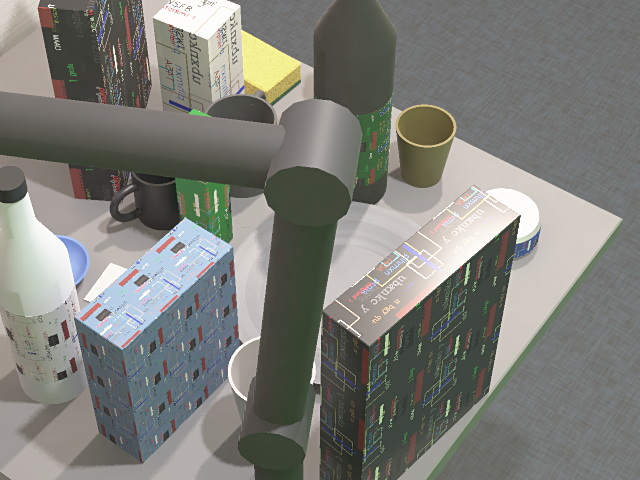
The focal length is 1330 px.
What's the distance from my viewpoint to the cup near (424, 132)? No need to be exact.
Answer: 1.6 m.
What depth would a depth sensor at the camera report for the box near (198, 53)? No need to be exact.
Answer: 1.5 m.
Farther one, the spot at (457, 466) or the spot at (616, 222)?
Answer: The spot at (457, 466).
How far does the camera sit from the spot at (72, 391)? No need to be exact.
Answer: 1.4 m.
